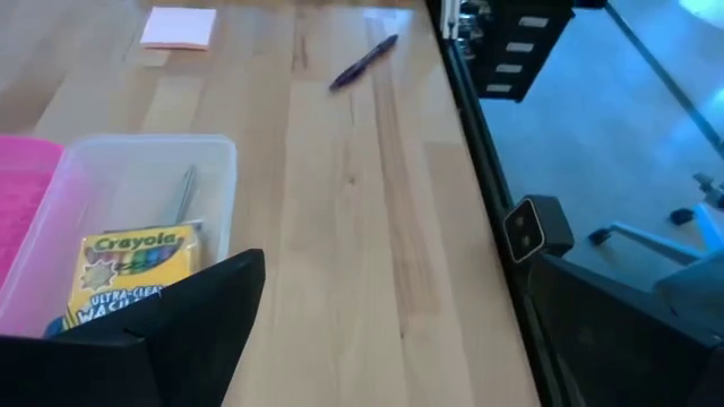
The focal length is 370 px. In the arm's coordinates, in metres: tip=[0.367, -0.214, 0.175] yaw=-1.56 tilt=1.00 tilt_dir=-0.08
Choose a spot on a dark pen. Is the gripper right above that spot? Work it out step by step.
Dark pen: pixel (345, 78)
Going straight down, the gripper lands at: (347, 388)
Gap right in the picture ≈ -0.014 m
Gap up in the picture ≈ 0.322 m
Picture right, in the arm's axes = (cos(yaw), sin(yaw)) = (cos(-1.56), sin(-1.56)) = (0.011, -1.000)
Picture up, in the arm's axes = (-sin(yaw), cos(yaw)) = (1.000, 0.011)
Move = gap right * picture right + gap up * picture up = -0.014 * (0.011, -1.000) + 0.322 * (1.000, 0.011) = (0.322, 0.018) m
Goal = tip + move = (0.367, -0.214) + (0.322, 0.018) = (0.689, -0.196) m
Distance to move = sqrt(0.322^2 + 0.018^2) = 0.323 m
Lined up (within 0.02 m)? 0.323 >= 0.02, so no
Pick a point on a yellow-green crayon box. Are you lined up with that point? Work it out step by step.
Yellow-green crayon box: pixel (134, 261)
Going straight down, the gripper lands at: (347, 388)
Gap right in the picture ≈ -0.147 m
Gap up in the picture ≈ 0.065 m
Picture right, in the arm's axes = (cos(yaw), sin(yaw)) = (cos(-1.56), sin(-1.56)) = (0.011, -1.000)
Picture up, in the arm's axes = (-sin(yaw), cos(yaw)) = (1.000, 0.011)
Move = gap right * picture right + gap up * picture up = -0.147 * (0.011, -1.000) + 0.065 * (1.000, 0.011) = (0.063, 0.148) m
Goal = tip + move = (0.367, -0.214) + (0.063, 0.148) = (0.430, -0.066) m
Distance to move = sqrt(0.063^2 + 0.148^2) = 0.161 m
Lined up (within 0.02 m)? 0.161 >= 0.02, so no
